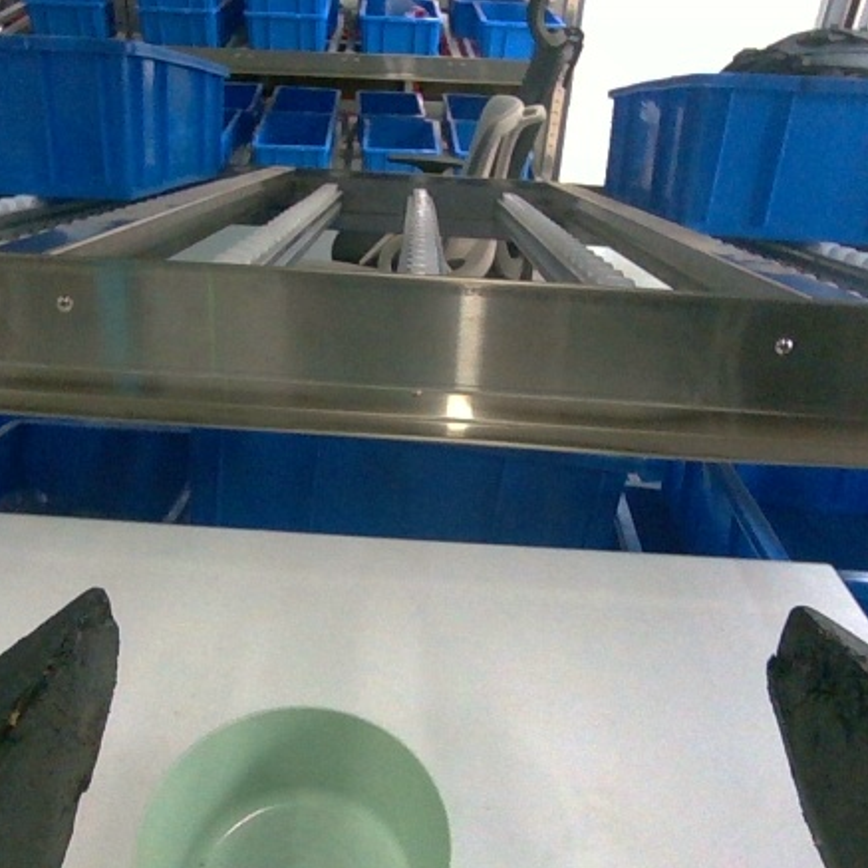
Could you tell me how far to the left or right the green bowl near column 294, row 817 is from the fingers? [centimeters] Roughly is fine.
left 5cm

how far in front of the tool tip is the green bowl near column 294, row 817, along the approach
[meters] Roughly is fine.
0.14m

